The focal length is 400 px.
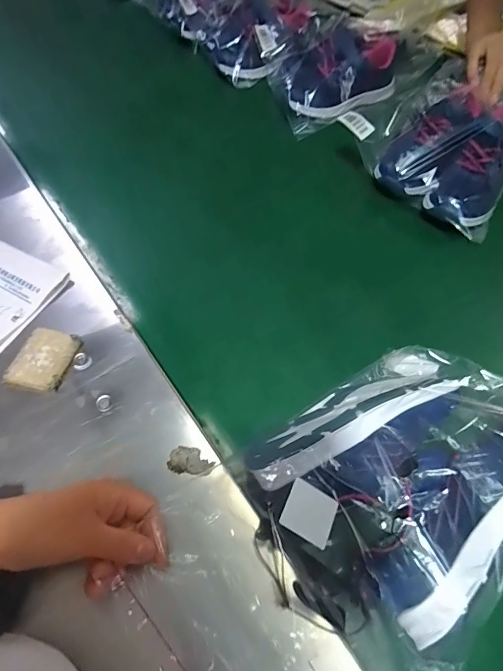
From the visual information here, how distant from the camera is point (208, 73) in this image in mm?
777

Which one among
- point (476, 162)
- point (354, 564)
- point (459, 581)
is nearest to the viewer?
point (459, 581)

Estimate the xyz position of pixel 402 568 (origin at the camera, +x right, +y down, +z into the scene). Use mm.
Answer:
(106, 163, 278)

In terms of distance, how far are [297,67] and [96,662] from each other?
0.811 meters

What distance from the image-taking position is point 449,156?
53.5 cm

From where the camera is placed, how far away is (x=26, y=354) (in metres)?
0.414

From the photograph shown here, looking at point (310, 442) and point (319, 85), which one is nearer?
point (310, 442)

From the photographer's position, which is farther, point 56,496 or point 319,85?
point 319,85

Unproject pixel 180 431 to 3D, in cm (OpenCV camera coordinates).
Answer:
(-6.8, 9.2, 37.9)

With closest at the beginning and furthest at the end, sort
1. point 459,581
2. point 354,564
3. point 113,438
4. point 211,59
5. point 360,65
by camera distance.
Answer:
point 459,581
point 354,564
point 113,438
point 360,65
point 211,59

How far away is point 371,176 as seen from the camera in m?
0.598

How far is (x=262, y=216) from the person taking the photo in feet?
2.333

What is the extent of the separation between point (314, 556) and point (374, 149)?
1.767 ft

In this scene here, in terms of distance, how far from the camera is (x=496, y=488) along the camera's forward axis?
299 millimetres

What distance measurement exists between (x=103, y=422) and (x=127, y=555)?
13.7 cm

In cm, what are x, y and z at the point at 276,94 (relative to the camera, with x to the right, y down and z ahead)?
(4.3, -41.7, 68.6)

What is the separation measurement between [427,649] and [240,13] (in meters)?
0.946

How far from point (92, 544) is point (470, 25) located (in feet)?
3.130

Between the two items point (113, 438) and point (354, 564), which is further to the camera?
point (113, 438)

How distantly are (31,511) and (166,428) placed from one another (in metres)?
0.133

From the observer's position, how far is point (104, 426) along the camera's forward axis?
1.261ft

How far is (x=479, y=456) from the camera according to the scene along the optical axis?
312 mm

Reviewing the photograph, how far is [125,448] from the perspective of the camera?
373 millimetres
